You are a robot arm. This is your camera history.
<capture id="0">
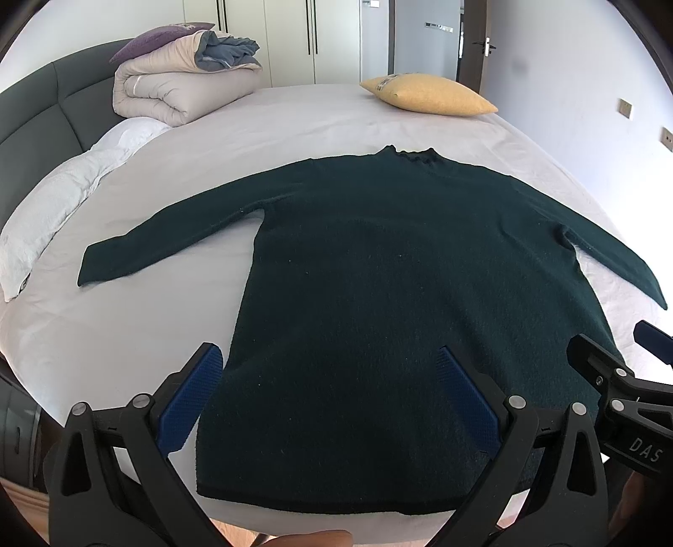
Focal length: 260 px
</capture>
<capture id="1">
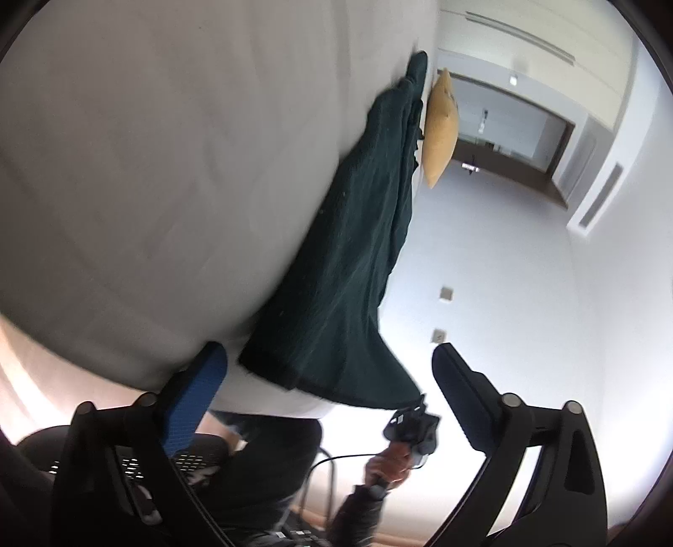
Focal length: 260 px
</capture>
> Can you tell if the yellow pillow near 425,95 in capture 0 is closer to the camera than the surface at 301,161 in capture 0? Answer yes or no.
No
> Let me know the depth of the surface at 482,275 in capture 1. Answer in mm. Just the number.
2053
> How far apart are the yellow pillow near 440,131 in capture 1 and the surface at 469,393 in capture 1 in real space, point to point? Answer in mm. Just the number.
989
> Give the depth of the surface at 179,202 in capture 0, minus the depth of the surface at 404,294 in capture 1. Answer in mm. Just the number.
-1602
